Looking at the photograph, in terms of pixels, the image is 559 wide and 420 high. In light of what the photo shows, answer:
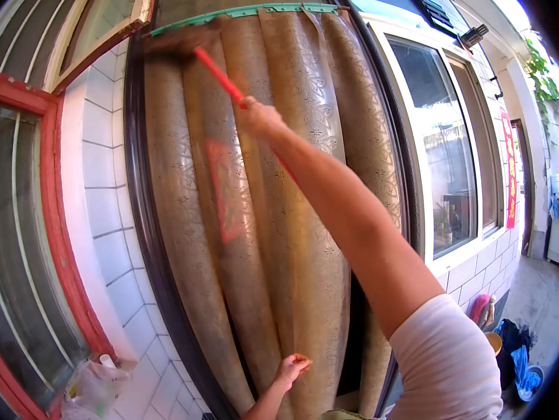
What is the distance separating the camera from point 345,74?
557mm

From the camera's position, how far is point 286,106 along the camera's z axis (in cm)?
52.1

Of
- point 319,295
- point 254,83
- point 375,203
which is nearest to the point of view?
point 375,203

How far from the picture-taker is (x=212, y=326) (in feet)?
1.924

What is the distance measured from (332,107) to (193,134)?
41.2cm

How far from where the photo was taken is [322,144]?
0.511 meters

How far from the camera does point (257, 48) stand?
0.541m

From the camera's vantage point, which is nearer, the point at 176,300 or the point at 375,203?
the point at 375,203

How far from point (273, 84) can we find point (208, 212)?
1.376 feet

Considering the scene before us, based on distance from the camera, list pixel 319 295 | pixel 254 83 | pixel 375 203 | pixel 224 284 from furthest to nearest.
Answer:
pixel 224 284 → pixel 254 83 → pixel 319 295 → pixel 375 203

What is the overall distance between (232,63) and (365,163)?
1.657ft

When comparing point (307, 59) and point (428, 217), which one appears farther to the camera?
point (428, 217)

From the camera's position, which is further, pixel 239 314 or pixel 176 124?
pixel 239 314

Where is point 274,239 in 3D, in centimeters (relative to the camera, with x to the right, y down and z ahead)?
(-1.4, 8.2, 59.1)

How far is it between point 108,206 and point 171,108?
369 millimetres

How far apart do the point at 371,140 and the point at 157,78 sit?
702mm

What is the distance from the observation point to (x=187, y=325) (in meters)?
0.588

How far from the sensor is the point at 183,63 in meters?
0.518

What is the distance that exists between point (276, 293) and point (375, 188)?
43.1 cm

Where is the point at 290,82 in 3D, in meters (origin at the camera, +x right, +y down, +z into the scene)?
(0.036, -0.349, 0.518)

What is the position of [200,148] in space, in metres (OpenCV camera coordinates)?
(-0.235, -0.185, 0.596)

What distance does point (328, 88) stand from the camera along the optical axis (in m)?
0.541

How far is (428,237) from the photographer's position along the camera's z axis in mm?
647
